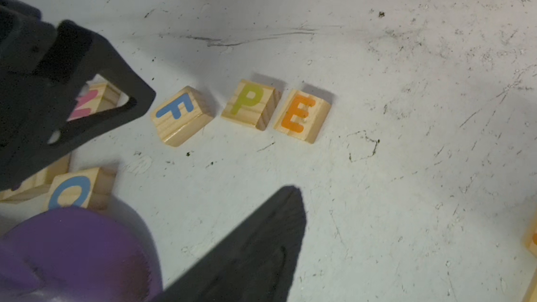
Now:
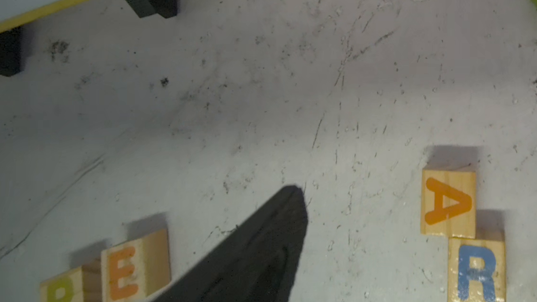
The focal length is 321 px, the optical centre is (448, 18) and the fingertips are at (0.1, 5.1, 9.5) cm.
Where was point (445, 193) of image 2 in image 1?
out of view
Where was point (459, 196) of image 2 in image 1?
out of view
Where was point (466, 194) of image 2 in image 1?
out of view
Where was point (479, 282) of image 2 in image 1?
out of view
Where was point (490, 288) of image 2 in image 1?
out of view
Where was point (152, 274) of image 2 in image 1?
[314, 128]
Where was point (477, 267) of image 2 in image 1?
out of view
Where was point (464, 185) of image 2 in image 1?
out of view
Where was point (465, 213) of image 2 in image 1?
out of view
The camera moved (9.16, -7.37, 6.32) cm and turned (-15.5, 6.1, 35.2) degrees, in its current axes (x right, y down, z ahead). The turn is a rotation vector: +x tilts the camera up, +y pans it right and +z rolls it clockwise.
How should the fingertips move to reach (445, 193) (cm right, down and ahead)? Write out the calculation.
Same point in image 1: out of view, so can't triangulate
Depth by eye ≈ 17.1 cm
Right of the camera ≈ -0.2 cm
Down from the camera ≈ 8.7 cm
Offset = (right, down, depth) - fingertips = (-0.2, 8.7, 17.1) - (0.1, 5.1, 9.5) = (-0.3, 3.6, 7.6) cm
If I closed now, would that point be between the fingertips? no
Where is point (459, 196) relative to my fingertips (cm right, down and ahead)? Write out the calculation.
Same point in image 1: out of view, so can't triangulate
Depth by eye ≈ 17.0 cm
Right of the camera ≈ 0.5 cm
Down from the camera ≈ 8.8 cm
Offset = (right, down, depth) - fingertips = (0.5, 8.8, 17.0) - (0.1, 5.1, 9.5) = (0.4, 3.7, 7.5) cm
If I closed now, would that point be between the fingertips? no
